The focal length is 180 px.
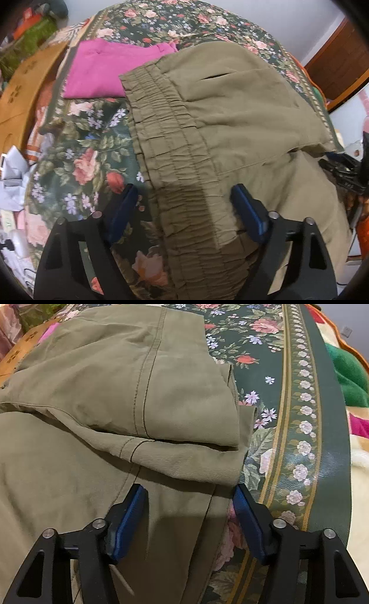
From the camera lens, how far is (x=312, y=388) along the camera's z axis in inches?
5.27

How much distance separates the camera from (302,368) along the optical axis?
0.150 m

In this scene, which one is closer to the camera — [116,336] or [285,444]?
[285,444]

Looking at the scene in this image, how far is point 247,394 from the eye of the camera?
150 millimetres

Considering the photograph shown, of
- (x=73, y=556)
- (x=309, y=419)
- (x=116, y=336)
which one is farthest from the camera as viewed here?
(x=116, y=336)

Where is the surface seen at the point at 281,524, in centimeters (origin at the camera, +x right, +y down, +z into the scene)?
(4.5, 3.3, 7.1)

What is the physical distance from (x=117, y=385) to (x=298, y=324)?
0.300 metres

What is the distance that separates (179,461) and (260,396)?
98 mm

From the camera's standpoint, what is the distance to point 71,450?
4.90 inches

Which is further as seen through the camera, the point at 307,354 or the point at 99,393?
the point at 307,354

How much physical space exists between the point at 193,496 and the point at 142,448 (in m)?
0.042

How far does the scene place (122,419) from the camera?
10.7 cm

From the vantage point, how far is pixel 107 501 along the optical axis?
11.0cm

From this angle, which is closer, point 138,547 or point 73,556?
point 73,556

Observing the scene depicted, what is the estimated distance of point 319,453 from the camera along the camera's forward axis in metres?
0.101

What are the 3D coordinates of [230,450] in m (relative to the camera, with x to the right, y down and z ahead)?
(0.029, -0.002, 0.112)

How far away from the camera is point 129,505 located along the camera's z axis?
9.0 centimetres

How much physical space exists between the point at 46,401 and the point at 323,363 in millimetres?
293

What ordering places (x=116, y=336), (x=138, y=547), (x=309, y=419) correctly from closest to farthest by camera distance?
(x=138, y=547), (x=309, y=419), (x=116, y=336)

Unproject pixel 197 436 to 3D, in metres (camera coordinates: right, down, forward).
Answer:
(0.008, -0.010, 0.104)

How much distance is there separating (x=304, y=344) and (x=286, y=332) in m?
0.040

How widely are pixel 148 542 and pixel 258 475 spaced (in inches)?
3.19

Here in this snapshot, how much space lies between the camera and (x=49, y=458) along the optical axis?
11.6 cm
